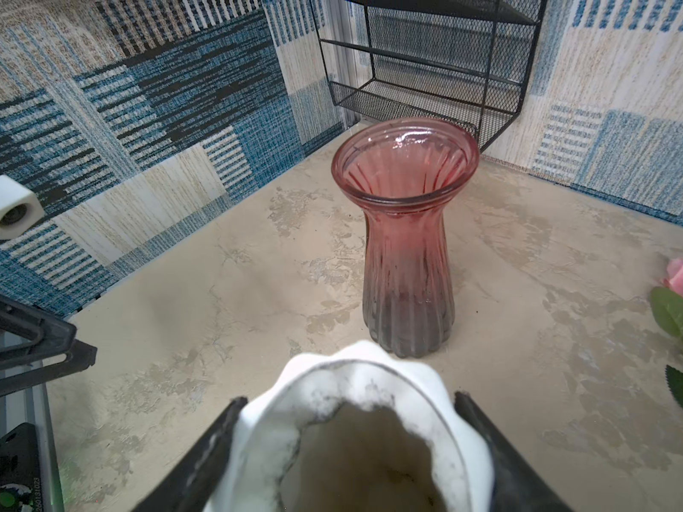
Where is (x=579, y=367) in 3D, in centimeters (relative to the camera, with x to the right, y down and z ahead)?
(24.2, 10.6, 28.7)

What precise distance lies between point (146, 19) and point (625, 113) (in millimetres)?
687

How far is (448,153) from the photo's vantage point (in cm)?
20.2

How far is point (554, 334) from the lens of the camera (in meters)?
0.311

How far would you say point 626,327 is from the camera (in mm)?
301

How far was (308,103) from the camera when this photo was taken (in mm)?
668

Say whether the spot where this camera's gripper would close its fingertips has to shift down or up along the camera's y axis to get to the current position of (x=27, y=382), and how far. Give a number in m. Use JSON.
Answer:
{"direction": "down", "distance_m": 0.031}

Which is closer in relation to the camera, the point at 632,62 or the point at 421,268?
the point at 421,268

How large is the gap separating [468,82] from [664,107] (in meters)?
0.251

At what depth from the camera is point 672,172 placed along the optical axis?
367 millimetres

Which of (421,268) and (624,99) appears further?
(624,99)

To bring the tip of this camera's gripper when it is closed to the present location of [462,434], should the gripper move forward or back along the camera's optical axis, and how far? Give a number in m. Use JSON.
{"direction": "back", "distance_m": 0.024}

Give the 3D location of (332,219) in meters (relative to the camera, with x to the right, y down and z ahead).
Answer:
(-0.015, -0.060, 0.497)

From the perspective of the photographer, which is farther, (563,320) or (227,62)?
(227,62)

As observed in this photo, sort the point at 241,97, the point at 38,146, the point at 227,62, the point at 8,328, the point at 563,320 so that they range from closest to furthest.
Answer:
1. the point at 8,328
2. the point at 563,320
3. the point at 38,146
4. the point at 227,62
5. the point at 241,97

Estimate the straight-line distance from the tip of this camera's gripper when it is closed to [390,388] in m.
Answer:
0.022

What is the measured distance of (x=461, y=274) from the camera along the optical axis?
37.9cm

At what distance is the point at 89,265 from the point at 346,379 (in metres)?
0.630

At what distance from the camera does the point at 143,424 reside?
0.337 meters

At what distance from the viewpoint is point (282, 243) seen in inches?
18.97

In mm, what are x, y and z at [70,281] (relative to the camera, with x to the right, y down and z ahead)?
(-474, 42, 520)

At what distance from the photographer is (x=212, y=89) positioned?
1.732 ft

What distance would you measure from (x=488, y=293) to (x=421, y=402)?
32.2cm

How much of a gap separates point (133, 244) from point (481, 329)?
0.610m

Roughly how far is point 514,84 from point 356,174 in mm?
365

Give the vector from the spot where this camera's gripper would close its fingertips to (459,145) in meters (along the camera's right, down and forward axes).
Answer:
(0.080, -0.121, 0.101)

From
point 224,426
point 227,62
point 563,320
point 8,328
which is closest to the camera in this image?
point 224,426
